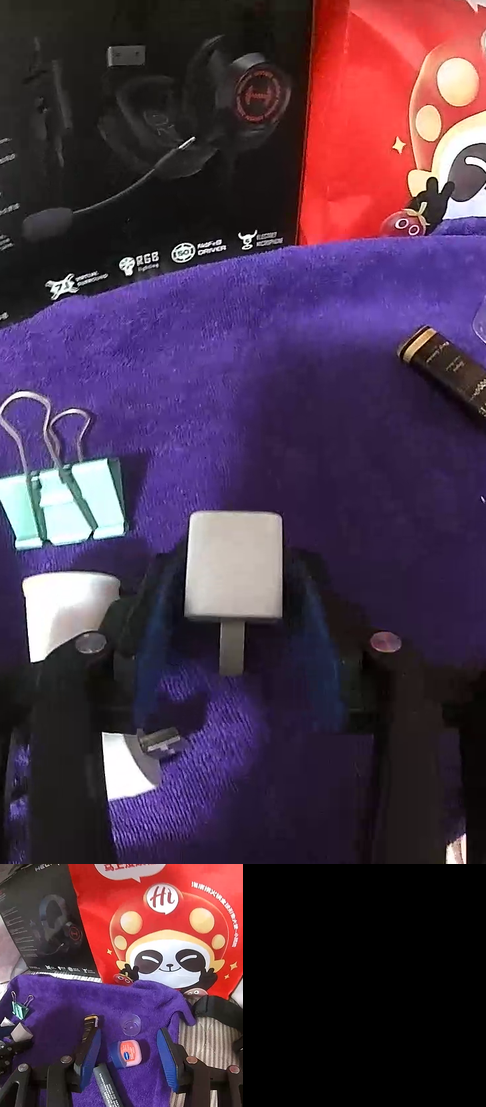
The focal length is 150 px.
Measure how far the black strap at column 223, row 1012 and the spot at column 155, row 1028 are from each other. [millimetres]
107 millimetres
Determine whether the spot at column 155, row 1028 or the spot at column 152, row 1069 is closer to the camera.
The spot at column 152, row 1069
Which is farther out, the black strap at column 223, row 1012 or the spot at column 168, row 936?
The black strap at column 223, row 1012
Determine whether the spot at column 138, row 1035 is positioned farther from the camera than the tube at column 109, row 1091. Yes or no?
Yes
How far is the tin at column 128, row 1052 from me, looking through this camera (millimetres)?
163 millimetres
